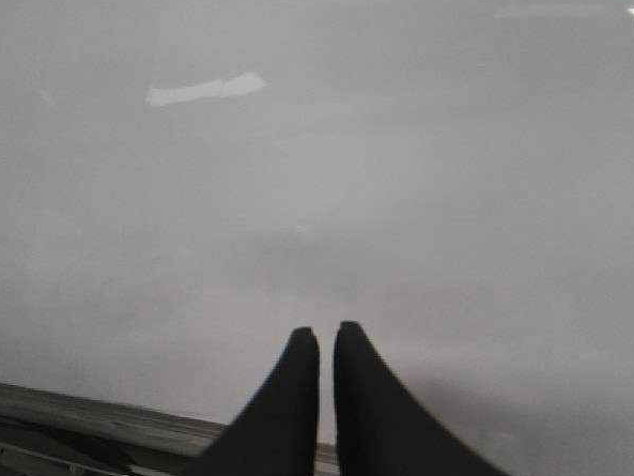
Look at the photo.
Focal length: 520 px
<question>How long would a straight line from point [276, 261] to point [194, 372] be? Measure in centimeters. Roughly is fine.</question>
<answer>7cm</answer>
<question>I'd like the distance from the camera to point [541, 398]. Measure in centimeters. Roughly is fine.</question>
<answer>19cm</answer>
<question>Which is farther from the spot the photo was taken from, point [274, 403] or point [276, 261]?</question>
<answer>point [276, 261]</answer>
